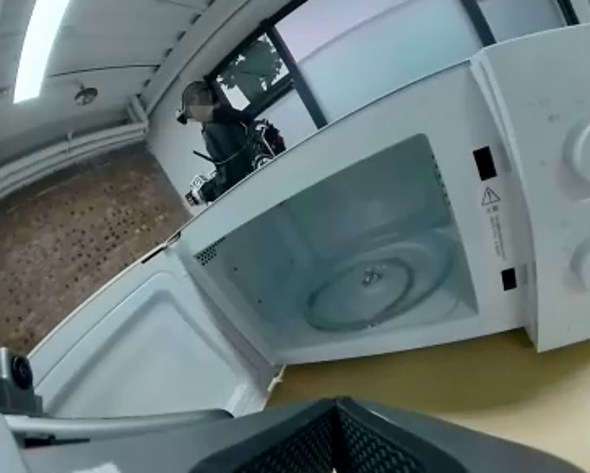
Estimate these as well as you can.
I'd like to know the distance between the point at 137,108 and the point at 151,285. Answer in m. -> 3.742 metres
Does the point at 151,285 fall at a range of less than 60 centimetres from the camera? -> Yes
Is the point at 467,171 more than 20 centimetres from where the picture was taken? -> No
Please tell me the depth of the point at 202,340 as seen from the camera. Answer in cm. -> 28.3 centimetres
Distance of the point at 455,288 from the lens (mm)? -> 233 millimetres
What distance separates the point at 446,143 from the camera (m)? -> 0.143 metres
